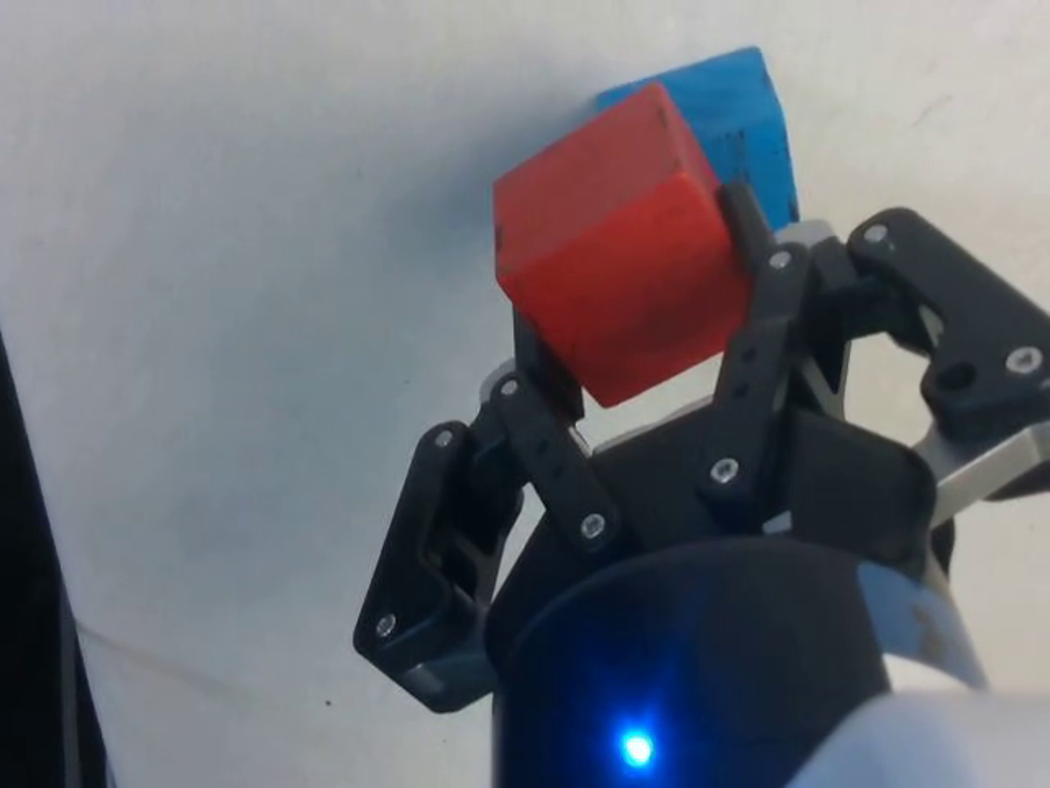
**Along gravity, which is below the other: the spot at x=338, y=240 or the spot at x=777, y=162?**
The spot at x=338, y=240

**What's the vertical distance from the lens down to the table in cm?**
29.9 centimetres

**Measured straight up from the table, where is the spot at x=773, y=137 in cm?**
5.0 centimetres

